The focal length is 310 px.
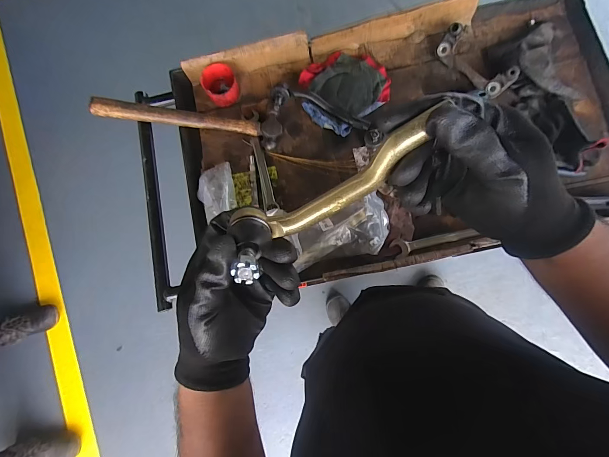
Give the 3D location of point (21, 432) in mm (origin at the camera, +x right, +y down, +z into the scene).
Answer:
(-1366, 984, 1512)

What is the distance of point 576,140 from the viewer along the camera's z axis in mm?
562

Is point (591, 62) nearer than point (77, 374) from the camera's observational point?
Yes

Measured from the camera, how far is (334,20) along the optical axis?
1861mm

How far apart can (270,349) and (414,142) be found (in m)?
1.275

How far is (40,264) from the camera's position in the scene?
5.344 feet

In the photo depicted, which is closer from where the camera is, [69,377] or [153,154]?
[153,154]

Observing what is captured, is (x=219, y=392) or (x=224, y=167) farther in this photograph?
(x=224, y=167)

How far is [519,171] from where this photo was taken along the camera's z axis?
0.198m

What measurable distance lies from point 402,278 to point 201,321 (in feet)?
4.092

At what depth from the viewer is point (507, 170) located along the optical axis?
203mm

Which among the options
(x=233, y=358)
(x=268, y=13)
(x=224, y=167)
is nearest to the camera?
(x=233, y=358)

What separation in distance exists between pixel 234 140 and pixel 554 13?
715mm

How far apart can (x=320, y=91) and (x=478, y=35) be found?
1.159 feet

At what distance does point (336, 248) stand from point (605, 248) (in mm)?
366

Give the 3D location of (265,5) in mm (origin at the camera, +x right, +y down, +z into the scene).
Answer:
(-236, -1343, 1893)

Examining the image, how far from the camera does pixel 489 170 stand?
0.206m

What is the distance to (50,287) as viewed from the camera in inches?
63.36

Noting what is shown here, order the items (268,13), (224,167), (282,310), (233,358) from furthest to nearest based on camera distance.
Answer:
(268,13) > (282,310) > (224,167) > (233,358)

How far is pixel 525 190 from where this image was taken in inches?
8.02

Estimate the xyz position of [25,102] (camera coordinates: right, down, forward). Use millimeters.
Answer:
(-1807, -815, 2035)

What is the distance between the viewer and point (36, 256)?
1.636 m

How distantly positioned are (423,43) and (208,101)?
0.467 metres
